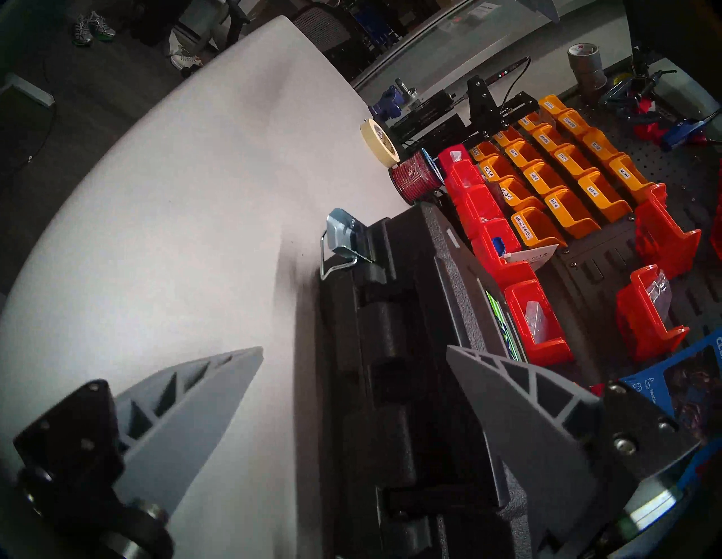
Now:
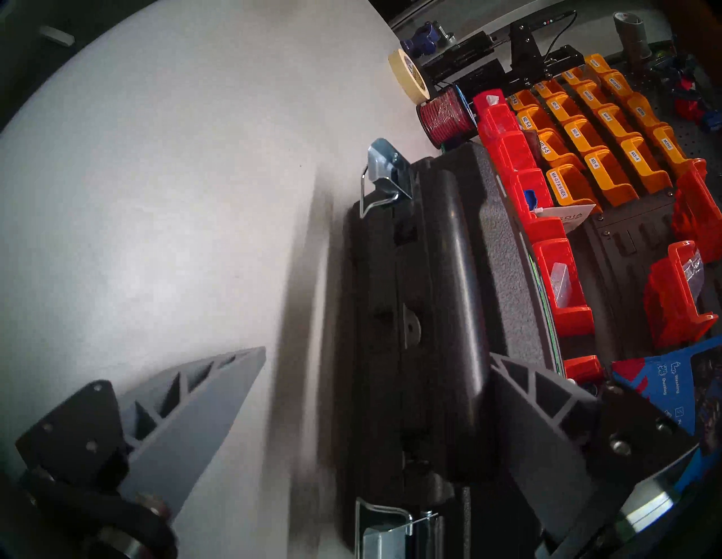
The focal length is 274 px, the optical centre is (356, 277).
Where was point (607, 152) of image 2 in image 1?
[566, 191]
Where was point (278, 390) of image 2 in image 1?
[304, 456]
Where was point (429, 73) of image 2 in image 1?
[396, 133]
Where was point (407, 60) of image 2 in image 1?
[377, 128]
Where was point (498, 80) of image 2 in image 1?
[460, 134]
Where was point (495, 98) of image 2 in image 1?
[458, 154]
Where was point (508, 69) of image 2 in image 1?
[468, 123]
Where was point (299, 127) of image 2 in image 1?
[295, 217]
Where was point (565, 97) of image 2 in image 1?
[523, 143]
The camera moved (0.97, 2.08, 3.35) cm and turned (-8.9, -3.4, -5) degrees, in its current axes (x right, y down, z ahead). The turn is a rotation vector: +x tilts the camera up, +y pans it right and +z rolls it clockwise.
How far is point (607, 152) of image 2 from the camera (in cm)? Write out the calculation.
Same point in image 1: (566, 191)
Lens distortion: too large to triangulate
Depth ~ 41.6 cm
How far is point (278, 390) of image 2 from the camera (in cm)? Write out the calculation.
Same point in image 1: (304, 456)
Lens distortion: too large to triangulate
Depth ~ 13.4 cm
